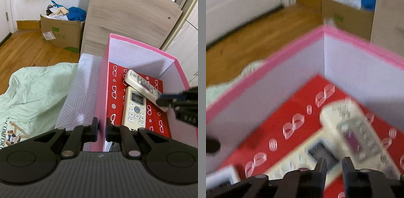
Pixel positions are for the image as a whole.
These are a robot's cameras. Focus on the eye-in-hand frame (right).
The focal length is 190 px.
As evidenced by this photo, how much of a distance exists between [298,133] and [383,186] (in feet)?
0.62

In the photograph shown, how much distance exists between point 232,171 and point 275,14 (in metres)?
1.26

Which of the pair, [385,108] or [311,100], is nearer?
[385,108]

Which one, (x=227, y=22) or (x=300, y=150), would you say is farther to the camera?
(x=227, y=22)

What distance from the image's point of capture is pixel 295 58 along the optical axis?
9.95 inches

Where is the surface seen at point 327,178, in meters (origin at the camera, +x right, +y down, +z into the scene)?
(0.025, 0.093, 0.216)

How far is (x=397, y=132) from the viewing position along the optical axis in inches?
9.76

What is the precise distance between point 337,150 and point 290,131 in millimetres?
68

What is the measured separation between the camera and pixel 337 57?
26.9 cm

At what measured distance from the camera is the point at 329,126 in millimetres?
252

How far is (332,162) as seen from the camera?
0.23m

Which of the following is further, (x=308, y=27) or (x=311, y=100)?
(x=308, y=27)

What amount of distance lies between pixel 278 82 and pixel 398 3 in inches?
17.29

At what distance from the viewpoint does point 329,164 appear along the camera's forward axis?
0.23 meters

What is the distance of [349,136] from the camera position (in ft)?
0.79

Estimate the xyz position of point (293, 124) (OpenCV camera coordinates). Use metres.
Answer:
(-0.015, 0.035, 0.264)

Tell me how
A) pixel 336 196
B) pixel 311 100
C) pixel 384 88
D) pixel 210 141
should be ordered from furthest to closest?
pixel 311 100 → pixel 384 88 → pixel 336 196 → pixel 210 141

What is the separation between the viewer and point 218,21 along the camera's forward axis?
1.06 metres

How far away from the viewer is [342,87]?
0.30 meters

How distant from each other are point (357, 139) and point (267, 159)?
0.385ft

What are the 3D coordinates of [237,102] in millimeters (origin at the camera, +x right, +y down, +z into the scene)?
(-77, 2, 214)

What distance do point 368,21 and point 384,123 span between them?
0.54m

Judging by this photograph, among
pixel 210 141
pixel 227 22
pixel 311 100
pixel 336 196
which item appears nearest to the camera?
pixel 210 141
